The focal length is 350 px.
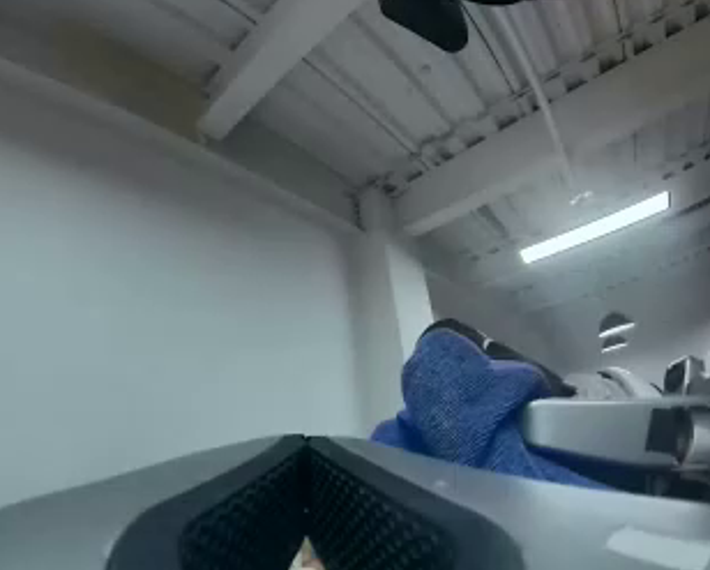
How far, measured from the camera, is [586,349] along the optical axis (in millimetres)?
3540

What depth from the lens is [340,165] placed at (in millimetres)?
2268

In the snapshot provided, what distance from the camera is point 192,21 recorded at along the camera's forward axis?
4.182ft

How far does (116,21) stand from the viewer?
1.14 meters

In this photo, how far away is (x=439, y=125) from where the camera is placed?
2.09m

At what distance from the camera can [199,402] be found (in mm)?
1281

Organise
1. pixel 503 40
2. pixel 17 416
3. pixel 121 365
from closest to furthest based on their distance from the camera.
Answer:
pixel 17 416 → pixel 121 365 → pixel 503 40

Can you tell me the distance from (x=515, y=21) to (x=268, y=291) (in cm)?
183.1

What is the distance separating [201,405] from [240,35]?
172.7 cm

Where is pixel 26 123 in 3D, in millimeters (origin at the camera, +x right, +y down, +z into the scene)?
(-1316, -684, 949)

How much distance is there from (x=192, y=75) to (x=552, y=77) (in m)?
1.96

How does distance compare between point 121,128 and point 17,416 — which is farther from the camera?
point 121,128

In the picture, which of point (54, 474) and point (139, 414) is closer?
point (54, 474)

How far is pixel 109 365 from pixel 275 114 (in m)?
1.58

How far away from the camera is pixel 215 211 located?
160.5cm

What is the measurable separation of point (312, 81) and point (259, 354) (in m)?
1.45

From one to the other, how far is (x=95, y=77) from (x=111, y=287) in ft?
3.23

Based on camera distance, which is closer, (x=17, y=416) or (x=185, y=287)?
(x=17, y=416)

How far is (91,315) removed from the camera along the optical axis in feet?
3.42

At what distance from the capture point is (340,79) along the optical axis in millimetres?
1704

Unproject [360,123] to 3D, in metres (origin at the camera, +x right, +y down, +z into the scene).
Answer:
(0.060, -0.975, 2.012)

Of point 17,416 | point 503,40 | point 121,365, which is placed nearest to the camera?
point 17,416

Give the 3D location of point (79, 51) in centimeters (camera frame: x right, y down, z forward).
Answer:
(-119.9, -108.8, 107.8)
